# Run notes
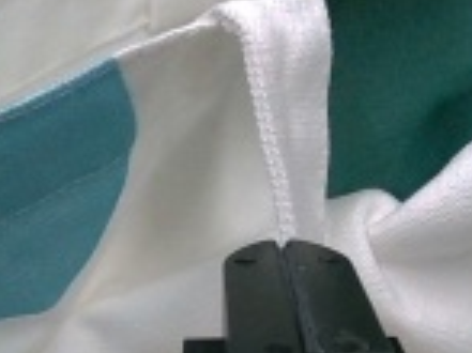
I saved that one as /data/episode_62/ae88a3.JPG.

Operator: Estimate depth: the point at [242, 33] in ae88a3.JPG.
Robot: ~11.0 centimeters
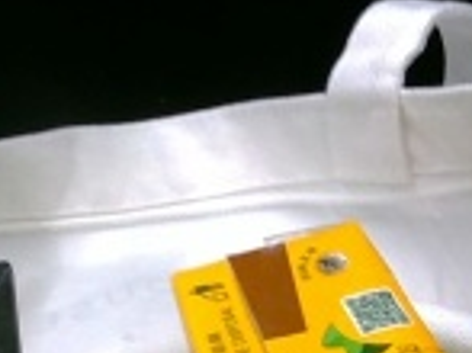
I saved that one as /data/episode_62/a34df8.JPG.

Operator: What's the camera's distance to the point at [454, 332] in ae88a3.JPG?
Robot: ~14.0 centimeters
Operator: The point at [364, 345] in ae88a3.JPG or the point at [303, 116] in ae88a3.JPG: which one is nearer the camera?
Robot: the point at [364, 345] in ae88a3.JPG
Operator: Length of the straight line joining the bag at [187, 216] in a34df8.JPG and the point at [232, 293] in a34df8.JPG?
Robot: ~10.5 centimeters
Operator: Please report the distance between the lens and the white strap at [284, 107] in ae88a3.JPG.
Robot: ~11.3 centimeters
